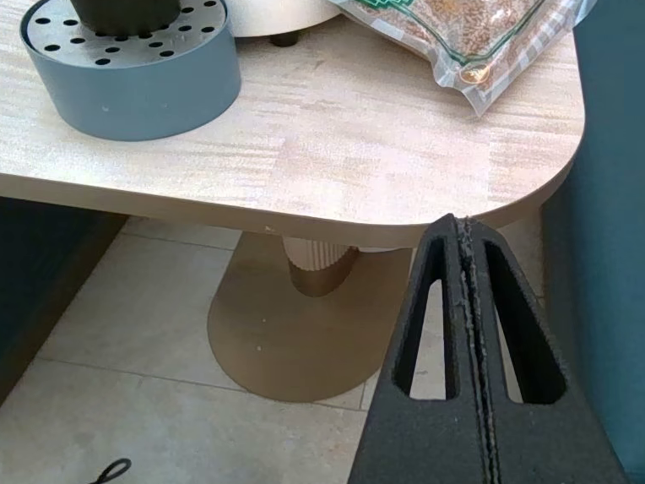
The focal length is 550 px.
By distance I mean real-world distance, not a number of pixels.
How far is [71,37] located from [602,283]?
58.1cm

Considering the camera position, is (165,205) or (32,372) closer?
(165,205)

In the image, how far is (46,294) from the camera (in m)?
1.034

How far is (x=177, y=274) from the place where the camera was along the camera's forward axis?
3.799ft

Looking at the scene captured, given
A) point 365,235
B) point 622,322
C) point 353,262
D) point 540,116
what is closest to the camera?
point 365,235

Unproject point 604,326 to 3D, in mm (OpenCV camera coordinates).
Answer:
(325, 97, 576)

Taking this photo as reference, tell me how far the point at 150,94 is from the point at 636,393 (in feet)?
1.693

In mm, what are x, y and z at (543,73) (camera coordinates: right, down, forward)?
(162, -125, 380)

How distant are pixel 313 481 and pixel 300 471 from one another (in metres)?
0.027

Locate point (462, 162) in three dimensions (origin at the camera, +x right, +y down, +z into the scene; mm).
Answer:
(86, -49, 325)

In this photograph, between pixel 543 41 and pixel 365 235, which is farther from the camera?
pixel 543 41

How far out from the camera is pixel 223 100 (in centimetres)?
36.9

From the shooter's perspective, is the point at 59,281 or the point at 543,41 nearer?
the point at 543,41

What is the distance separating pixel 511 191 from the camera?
305 mm

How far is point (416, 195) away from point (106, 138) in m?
0.192

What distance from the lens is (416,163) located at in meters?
0.327

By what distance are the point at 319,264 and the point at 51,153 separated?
28.22 inches

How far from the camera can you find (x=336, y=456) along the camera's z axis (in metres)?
0.878

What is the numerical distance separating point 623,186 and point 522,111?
461mm

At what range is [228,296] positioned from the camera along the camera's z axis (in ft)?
3.640

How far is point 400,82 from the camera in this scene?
38.7cm

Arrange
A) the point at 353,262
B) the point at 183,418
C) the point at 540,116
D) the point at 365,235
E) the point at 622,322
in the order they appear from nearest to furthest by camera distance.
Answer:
the point at 365,235, the point at 540,116, the point at 622,322, the point at 183,418, the point at 353,262

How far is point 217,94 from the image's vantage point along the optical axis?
363 millimetres
